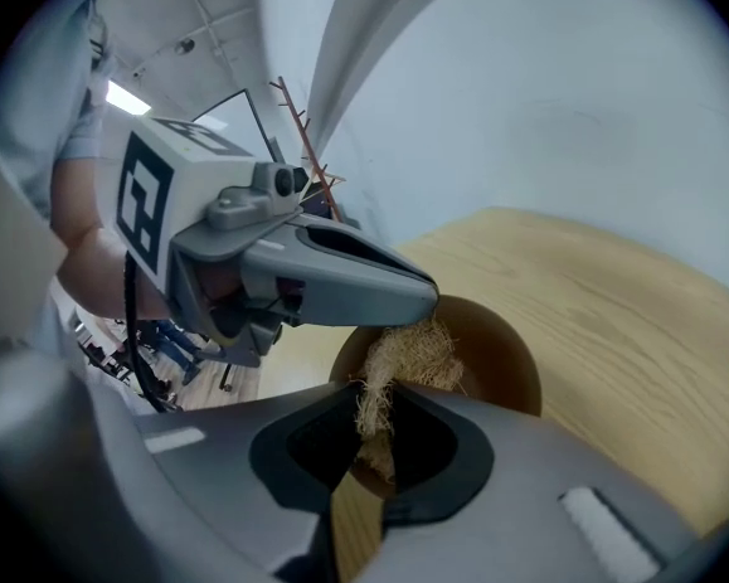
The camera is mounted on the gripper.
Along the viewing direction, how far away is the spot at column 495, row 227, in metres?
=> Roughly 0.319 m.
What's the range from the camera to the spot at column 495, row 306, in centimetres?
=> About 18.5 cm.
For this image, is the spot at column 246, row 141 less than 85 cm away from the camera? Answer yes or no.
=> No
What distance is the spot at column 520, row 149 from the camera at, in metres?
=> Looks like 0.259 m.
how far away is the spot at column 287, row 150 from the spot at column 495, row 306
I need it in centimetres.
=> Close to 323.0 cm.
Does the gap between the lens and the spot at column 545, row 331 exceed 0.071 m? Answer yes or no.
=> Yes
